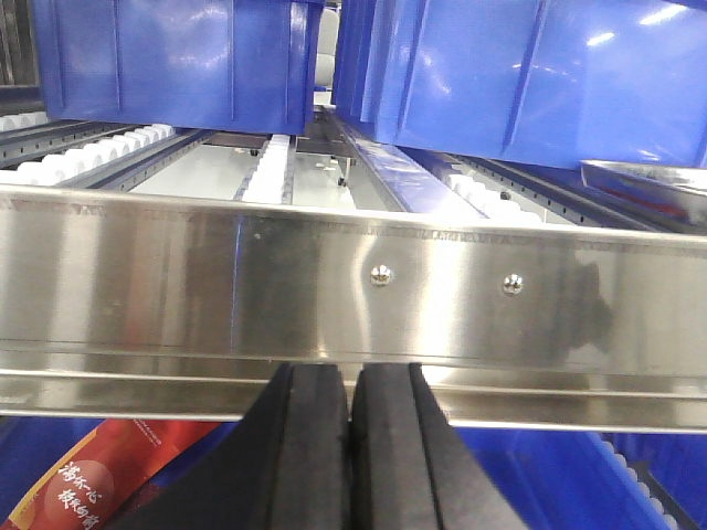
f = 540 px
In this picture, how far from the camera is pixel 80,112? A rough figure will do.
I'd estimate 67 cm.
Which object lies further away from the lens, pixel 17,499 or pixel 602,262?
Pixel 17,499.
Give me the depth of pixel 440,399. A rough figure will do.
Roughly 24 cm from the viewpoint.
